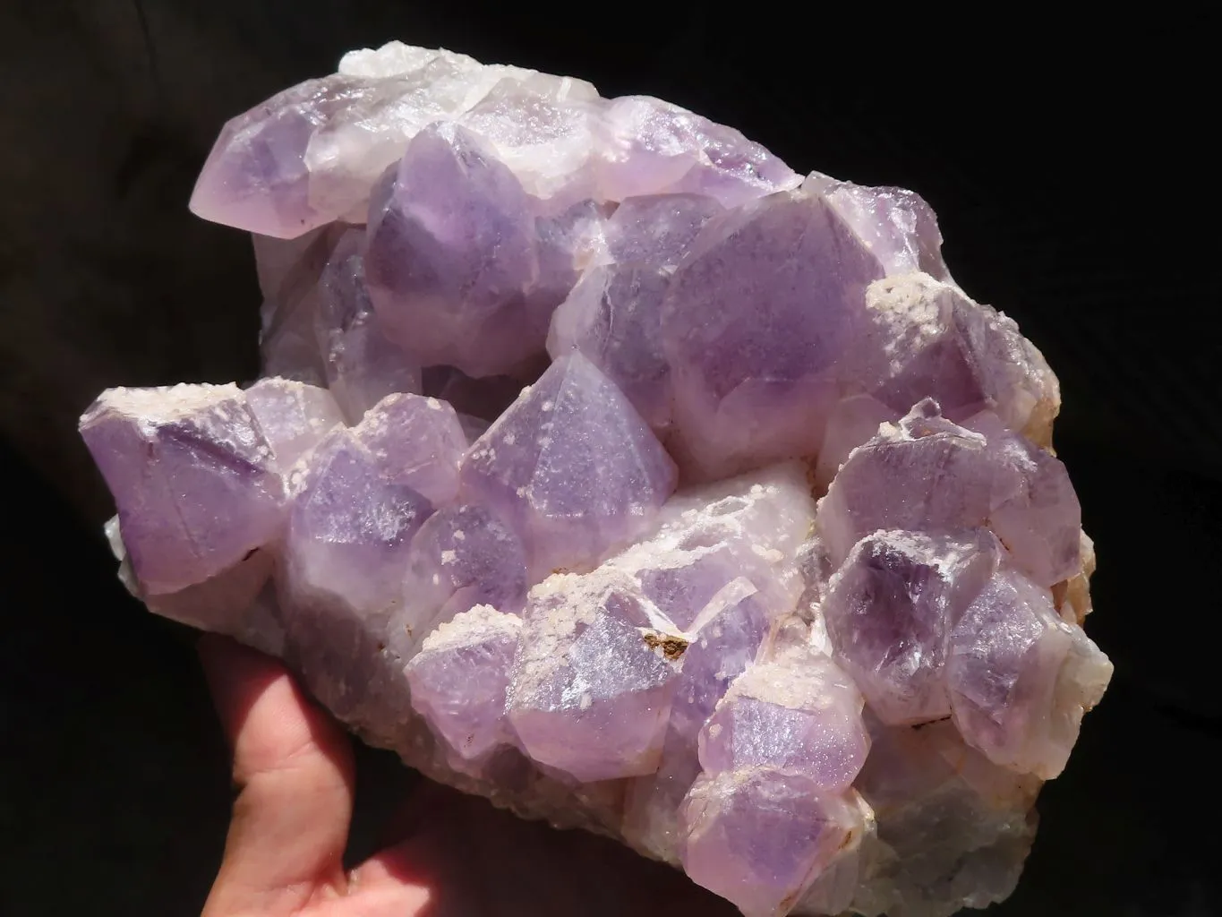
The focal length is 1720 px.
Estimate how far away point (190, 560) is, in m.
0.315
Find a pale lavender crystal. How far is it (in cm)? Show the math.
Pixel: (332, 138)
Edges: (196, 211), (513, 67)
Apparent size = √((513 − 196)² + (211 − 67)²) = 348 px
True size ≈ 6.8 cm
Depth = focal length × true size / apparent size = 1720 × 6.8 / 348 = 33.6 cm
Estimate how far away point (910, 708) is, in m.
0.282
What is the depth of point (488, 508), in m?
0.303
